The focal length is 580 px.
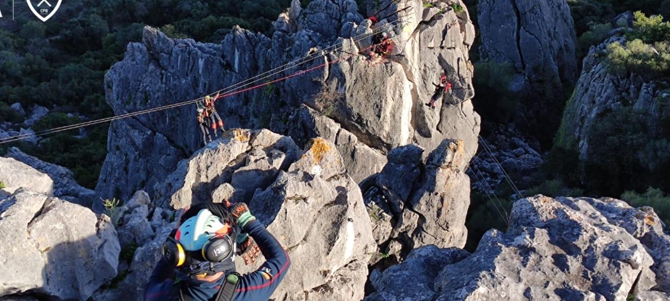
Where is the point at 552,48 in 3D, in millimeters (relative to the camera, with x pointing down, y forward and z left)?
(-7378, 41971, -15773)

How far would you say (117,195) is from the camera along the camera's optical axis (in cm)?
2888

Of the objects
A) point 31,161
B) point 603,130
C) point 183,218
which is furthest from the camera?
point 603,130

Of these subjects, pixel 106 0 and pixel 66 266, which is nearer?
pixel 66 266

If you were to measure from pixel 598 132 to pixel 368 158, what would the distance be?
47.2ft

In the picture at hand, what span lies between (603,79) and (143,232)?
2833cm

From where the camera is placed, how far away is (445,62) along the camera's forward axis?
26.5m

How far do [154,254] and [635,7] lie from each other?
186ft

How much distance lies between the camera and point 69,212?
8815mm

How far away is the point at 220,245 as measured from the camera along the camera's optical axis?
17.7 ft

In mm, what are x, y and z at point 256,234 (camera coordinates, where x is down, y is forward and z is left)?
(866, 6021, 810)

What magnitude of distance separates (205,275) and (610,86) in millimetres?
30213

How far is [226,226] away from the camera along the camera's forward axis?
566 centimetres

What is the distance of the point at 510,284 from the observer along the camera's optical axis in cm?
673

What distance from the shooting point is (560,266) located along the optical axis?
285 inches

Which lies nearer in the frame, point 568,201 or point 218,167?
point 568,201

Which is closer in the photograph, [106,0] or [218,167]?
[218,167]

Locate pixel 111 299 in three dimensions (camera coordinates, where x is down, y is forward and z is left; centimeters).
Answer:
(223, 876, 335)

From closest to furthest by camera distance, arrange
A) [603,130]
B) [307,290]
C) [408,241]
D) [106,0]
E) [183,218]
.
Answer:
1. [183,218]
2. [307,290]
3. [408,241]
4. [603,130]
5. [106,0]

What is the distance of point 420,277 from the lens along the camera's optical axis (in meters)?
7.81

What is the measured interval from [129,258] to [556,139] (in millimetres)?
30756

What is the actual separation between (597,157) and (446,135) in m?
8.77

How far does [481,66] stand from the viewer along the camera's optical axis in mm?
40228
